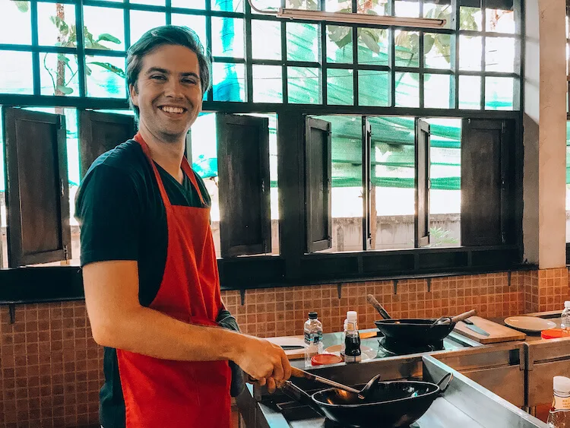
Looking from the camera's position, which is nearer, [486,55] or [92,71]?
[92,71]

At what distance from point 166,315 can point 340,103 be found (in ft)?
9.86

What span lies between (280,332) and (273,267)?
512 millimetres

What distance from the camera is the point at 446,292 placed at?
12.9 ft

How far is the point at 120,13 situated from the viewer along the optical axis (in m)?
3.32

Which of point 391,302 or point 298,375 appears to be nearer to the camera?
point 298,375

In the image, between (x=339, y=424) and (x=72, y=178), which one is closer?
(x=339, y=424)

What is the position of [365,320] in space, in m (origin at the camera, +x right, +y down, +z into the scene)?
(0.68, 0.89, 3.71)

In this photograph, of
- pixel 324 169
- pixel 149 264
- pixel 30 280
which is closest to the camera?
pixel 149 264

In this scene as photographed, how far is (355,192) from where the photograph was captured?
13.1 feet

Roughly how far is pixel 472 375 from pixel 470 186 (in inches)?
85.1

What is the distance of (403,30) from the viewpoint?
12.7 ft

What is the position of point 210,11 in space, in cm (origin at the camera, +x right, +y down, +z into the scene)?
(-57, -157, 344)

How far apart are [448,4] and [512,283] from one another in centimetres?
260

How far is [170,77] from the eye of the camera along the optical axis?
4.15 ft

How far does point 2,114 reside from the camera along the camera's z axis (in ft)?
9.68

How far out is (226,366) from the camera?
52.6 inches

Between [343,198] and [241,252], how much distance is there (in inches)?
56.5

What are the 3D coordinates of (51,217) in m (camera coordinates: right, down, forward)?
(-1.65, 0.02, 3.14)

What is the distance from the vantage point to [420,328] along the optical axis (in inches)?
82.9

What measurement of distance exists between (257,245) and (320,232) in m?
0.55

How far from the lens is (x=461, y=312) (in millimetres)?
3930

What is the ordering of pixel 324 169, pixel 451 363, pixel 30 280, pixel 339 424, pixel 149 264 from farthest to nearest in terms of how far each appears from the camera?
pixel 324 169 → pixel 30 280 → pixel 451 363 → pixel 339 424 → pixel 149 264
